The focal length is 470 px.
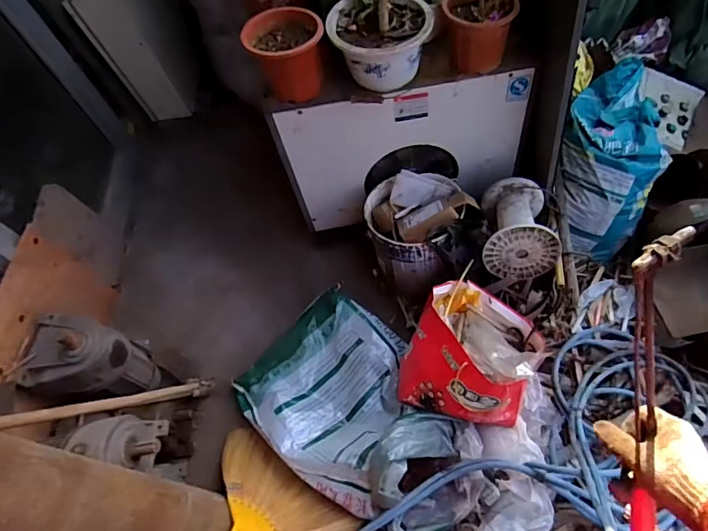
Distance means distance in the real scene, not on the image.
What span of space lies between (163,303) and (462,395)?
1082mm

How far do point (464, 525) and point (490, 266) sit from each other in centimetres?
69.9

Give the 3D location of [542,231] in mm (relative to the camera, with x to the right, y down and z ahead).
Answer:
(528, -95, 1269)

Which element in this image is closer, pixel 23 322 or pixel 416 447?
pixel 416 447

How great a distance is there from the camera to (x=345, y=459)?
3.991 feet

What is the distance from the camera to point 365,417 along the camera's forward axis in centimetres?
134.5

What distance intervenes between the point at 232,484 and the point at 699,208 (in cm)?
158.5

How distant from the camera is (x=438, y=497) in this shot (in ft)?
4.058

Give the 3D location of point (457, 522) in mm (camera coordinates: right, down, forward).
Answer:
(271, 664, 1198)

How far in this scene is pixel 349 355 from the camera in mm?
1447

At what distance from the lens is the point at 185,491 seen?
105.5 cm

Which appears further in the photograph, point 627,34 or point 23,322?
point 627,34

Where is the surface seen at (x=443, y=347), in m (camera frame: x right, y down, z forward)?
(0.230, 0.208, 1.175)

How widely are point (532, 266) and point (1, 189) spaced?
1.806m

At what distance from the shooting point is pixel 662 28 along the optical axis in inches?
73.53

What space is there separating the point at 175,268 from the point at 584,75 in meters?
1.618

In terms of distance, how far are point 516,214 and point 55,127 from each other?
5.800ft

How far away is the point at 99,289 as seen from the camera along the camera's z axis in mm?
1709

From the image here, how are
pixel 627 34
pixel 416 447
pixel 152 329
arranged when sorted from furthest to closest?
pixel 627 34, pixel 152 329, pixel 416 447

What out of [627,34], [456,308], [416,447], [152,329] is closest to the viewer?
[416,447]

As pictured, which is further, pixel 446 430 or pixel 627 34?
pixel 627 34

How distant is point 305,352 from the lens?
1.490 m

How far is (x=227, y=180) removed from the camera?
241.4cm
